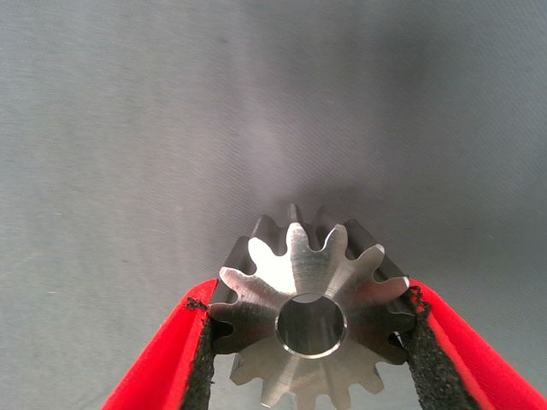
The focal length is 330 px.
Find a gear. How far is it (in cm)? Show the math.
Pixel: (312, 319)
Endpoints: (263, 378), (363, 251)
Span in pixels = √((363 - 263)² + (378 - 251)²) = 162 px
Real span ≈ 4.0 cm
Distance from the camera = focal length × real span / span in pixels = 330 × 4.0 / 162 = 8.1 cm
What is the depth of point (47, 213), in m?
0.122
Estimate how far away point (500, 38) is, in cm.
10.7
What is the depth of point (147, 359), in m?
0.062
